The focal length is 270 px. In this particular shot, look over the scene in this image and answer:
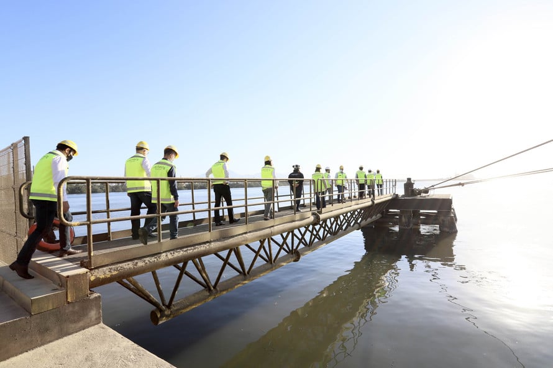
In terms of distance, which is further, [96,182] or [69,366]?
[96,182]

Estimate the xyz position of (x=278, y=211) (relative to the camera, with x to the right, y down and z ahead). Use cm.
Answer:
(7, 126, 1266)

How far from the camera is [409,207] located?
2200 centimetres

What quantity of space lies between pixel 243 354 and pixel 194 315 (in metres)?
2.81

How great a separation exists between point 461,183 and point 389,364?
32.1 feet

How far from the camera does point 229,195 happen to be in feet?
26.6

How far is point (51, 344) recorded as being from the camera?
3.21m

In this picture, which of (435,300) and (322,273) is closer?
(435,300)

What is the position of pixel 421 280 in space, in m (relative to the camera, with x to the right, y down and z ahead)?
(6.47, 4.31, 12.12)

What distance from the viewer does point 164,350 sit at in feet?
22.6

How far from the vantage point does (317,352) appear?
690 centimetres

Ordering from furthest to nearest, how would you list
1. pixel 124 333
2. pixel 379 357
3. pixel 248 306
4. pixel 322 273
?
pixel 322 273 > pixel 248 306 > pixel 124 333 > pixel 379 357

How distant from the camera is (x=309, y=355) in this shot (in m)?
6.76

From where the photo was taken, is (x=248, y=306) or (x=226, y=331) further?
(x=248, y=306)

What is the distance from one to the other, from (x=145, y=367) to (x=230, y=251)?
13.6 feet

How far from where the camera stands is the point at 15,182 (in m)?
5.76

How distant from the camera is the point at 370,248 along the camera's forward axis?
1872 cm

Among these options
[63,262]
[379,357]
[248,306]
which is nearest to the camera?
[63,262]

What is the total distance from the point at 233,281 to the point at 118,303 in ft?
19.1

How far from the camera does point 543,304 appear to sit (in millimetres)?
9453

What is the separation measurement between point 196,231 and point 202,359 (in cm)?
305

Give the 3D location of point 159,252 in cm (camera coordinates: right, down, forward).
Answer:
(-217, 127, 504)

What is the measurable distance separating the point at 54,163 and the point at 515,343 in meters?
11.0
